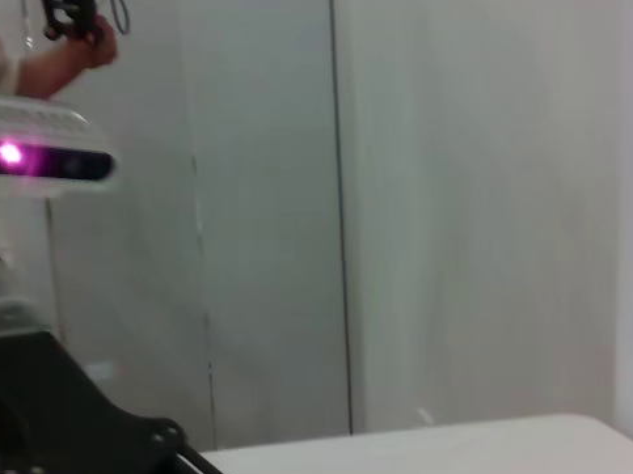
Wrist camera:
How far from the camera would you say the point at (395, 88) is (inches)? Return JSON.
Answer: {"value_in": 60.0}
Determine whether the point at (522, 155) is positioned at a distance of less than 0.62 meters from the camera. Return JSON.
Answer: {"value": false}
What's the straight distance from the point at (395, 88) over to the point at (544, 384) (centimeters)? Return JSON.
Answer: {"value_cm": 65.9}
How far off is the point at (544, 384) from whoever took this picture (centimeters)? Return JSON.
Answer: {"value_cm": 111.4}
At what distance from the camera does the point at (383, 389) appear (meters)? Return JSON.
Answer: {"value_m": 1.766}
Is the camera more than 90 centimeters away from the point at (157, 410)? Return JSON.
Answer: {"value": true}
